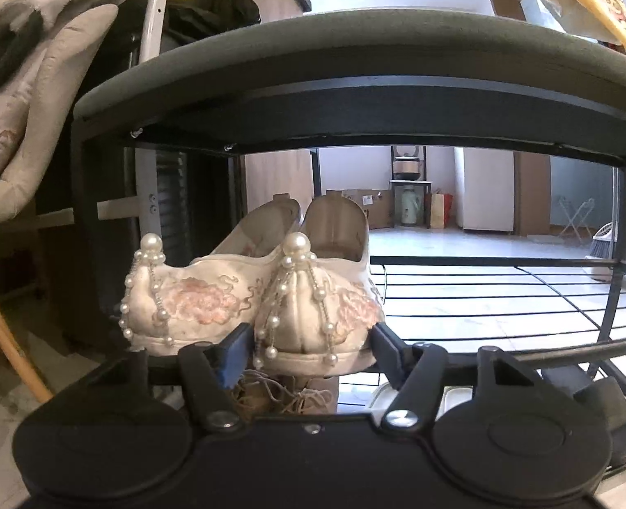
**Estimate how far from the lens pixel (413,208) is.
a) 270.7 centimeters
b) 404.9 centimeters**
a)

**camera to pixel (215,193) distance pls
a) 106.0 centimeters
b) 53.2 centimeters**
b)

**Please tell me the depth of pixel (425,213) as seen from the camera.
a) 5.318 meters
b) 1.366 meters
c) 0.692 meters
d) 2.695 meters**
d)

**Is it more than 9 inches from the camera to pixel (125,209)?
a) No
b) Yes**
b)

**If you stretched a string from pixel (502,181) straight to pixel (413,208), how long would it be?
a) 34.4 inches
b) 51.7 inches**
a)

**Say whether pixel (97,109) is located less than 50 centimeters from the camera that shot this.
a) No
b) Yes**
b)

